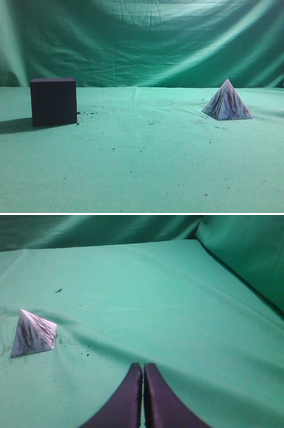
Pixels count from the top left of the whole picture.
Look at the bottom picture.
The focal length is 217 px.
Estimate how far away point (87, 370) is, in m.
0.28
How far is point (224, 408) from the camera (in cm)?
22.7
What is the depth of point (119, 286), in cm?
41.9
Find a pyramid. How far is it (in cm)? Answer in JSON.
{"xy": [32, 334], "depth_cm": 32.1}
